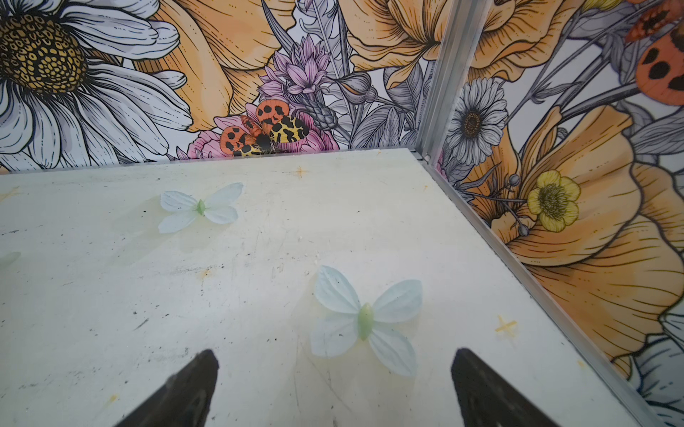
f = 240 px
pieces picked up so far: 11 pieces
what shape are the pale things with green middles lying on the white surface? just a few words like four-petaled flowers or butterflies
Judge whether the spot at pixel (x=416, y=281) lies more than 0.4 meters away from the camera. Nope
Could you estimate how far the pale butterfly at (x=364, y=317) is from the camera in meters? About 0.212 meters
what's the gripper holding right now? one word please nothing
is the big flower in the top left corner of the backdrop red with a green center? no, it's white with a yellow center
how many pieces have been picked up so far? 11 pieces have been picked up so far.
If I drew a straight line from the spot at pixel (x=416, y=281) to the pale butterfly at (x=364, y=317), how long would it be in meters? About 0.067 meters
